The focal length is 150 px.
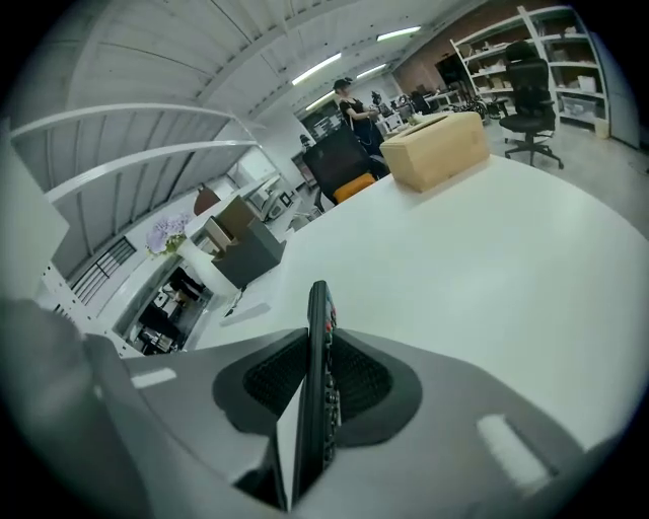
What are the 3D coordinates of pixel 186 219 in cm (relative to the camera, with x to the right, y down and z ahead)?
(-35.8, -9.3, 32.4)

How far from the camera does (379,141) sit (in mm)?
1780

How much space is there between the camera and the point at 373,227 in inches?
9.21

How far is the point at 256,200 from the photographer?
1.947 metres

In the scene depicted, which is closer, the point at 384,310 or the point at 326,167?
the point at 384,310

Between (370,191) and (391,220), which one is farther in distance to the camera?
(370,191)

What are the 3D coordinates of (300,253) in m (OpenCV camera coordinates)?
(-0.044, -0.001, 0.319)

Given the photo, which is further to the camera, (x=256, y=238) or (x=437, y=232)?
(x=256, y=238)

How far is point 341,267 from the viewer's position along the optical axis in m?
0.216

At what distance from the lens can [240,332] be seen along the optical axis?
246 millimetres

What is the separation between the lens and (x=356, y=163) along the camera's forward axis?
1134 millimetres

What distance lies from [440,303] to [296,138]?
5.430 meters

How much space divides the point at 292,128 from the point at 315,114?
0.924m

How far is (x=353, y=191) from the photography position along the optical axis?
45.23 inches

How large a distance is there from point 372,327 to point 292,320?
11.2cm

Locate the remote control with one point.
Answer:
[319, 318]

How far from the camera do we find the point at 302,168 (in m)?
4.574

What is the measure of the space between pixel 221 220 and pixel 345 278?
1.069 ft
